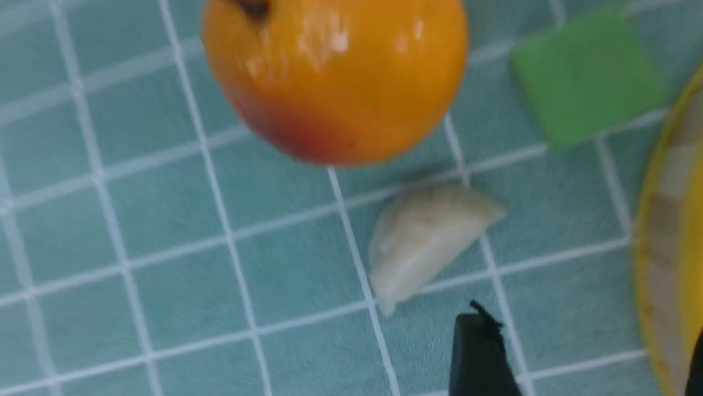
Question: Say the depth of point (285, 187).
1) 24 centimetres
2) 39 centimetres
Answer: 1

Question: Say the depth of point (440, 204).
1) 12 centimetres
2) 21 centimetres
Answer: 2

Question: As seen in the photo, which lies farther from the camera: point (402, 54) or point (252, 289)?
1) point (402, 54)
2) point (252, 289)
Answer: 2

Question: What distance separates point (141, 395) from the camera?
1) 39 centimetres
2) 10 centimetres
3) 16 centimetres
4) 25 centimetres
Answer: 4

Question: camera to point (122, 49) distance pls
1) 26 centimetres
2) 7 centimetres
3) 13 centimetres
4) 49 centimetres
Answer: 1

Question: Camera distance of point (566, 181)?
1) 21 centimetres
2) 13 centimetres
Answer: 1

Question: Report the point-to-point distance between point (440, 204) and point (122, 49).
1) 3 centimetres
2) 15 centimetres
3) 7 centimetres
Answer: 2

